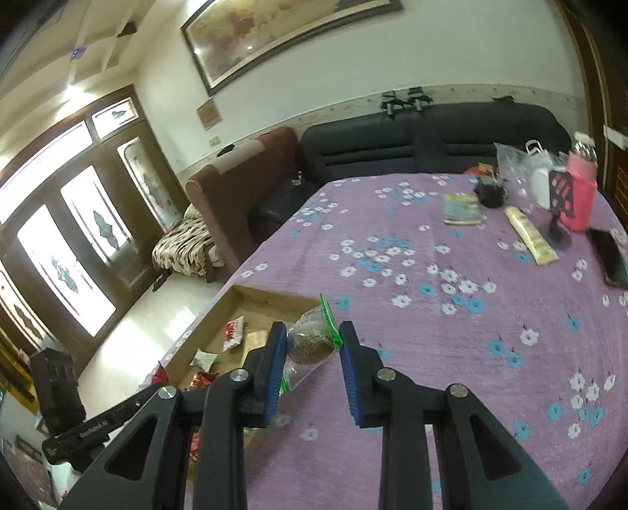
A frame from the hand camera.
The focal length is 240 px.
Depth reading at the spot at pixel <398, 159>?
a. 4.2 feet
b. 2.8 feet
a. 4.2 feet
Measure how far the spot at pixel <138, 316> and the spot at pixel <178, 79> are from each other.
a. 19.3 feet
b. 28.5 feet
c. 13.1 feet
d. 8.9 feet
d. 8.9 feet
Let me know how far beyond the spot at pixel <502, 182> the spot at pixel <115, 254> sits along the viewing direction.
a. 6.2 feet
b. 3.9 feet
a. 6.2 feet
Looking at this photo, what's the depth of the spot at pixel <391, 122>?
a. 2.2 feet
b. 7.0 feet
c. 12.5 feet
d. 4.0 feet
d. 4.0 feet
